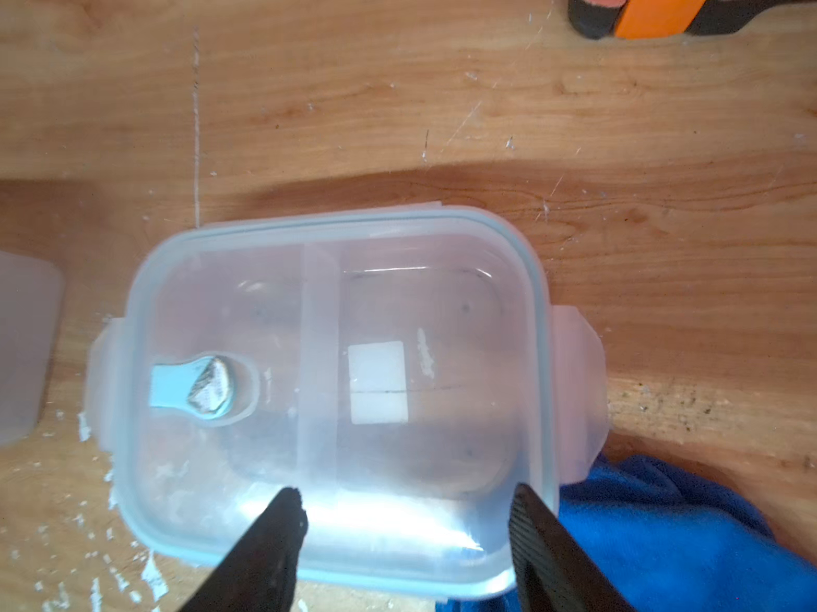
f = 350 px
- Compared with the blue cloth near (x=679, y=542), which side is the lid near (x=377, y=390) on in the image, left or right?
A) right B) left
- B
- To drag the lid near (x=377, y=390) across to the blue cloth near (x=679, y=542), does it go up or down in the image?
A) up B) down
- B
